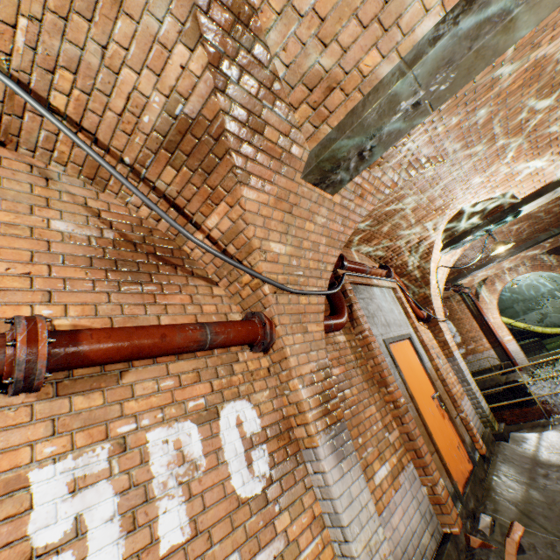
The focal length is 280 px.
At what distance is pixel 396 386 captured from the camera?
12.4 feet

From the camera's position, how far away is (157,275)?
7.43 ft

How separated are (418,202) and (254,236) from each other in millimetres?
3701

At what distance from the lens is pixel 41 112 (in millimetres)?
1577

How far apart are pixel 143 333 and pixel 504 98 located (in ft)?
14.1

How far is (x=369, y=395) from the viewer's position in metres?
3.51

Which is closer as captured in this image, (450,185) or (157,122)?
(157,122)

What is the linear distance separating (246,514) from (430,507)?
2.65m

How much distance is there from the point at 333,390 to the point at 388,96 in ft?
8.25

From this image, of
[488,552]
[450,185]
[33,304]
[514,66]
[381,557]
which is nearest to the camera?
[33,304]

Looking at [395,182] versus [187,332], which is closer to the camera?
[187,332]

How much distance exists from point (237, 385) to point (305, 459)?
0.87m

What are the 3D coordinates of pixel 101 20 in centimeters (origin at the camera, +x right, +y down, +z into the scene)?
(-95, -138, 149)

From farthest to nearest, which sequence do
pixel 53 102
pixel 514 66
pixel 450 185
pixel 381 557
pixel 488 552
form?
pixel 450 185
pixel 488 552
pixel 514 66
pixel 381 557
pixel 53 102

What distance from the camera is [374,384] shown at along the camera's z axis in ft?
12.2

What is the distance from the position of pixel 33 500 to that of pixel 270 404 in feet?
5.06

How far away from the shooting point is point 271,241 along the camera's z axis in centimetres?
246

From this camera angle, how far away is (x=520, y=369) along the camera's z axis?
488 inches

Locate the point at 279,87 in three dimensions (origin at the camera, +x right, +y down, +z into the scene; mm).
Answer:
(-3, -1367, 1983)

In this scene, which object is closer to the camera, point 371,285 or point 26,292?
point 26,292

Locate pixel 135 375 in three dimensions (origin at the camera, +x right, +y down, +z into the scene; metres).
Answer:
(-0.93, 0.61, 1.79)

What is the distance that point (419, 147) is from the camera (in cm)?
325

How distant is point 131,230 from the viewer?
7.57 feet
